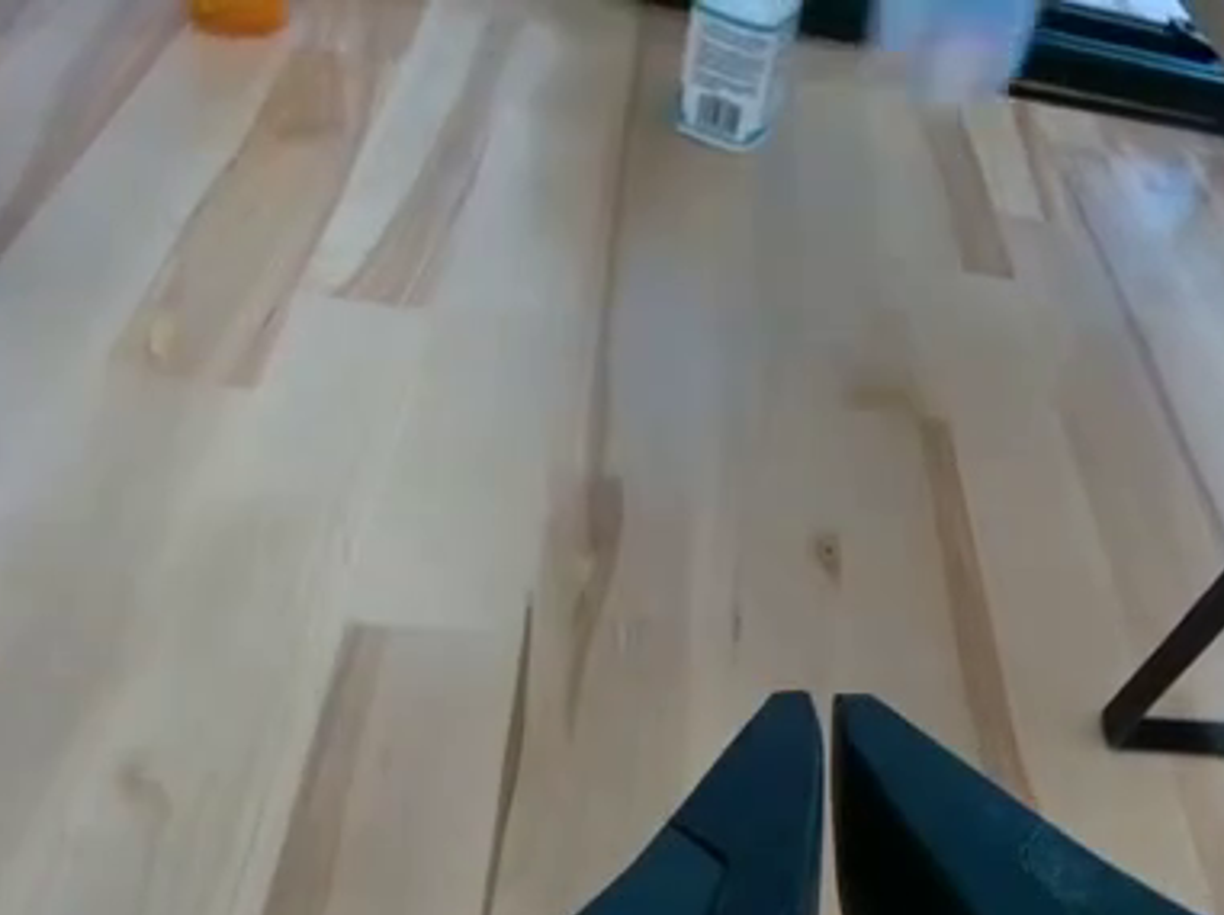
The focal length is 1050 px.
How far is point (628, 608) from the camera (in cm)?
28.1
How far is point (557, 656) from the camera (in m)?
0.267
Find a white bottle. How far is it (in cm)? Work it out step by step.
Pixel: (740, 113)
Edges: (687, 64), (782, 77)
Size in pixels = √((782 − 687)² + (77 − 64)²) = 96 px
Physical size ≈ 3.9 cm
Depth = focal length × physical size / size in pixels = 1050 × 3.9 / 96 = 42.7 cm
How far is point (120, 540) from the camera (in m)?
0.262
